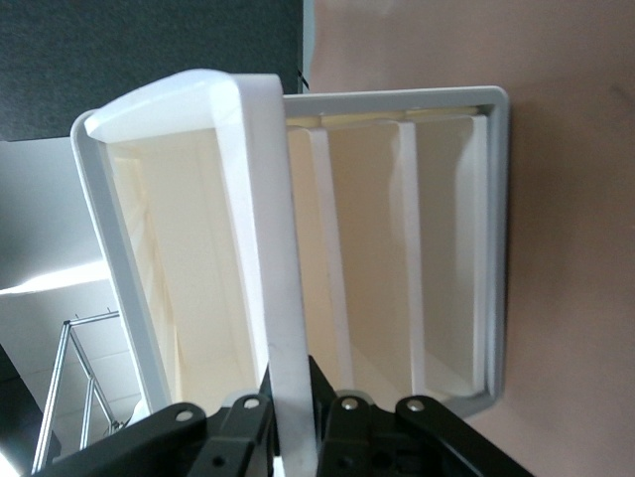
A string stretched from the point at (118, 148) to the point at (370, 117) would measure 15.8 cm.
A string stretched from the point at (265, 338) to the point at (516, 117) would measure 26.2 cm.
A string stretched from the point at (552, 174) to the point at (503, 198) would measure 4.3 cm.
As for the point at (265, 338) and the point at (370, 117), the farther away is the point at (370, 117).
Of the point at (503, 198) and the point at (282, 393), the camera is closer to the point at (282, 393).
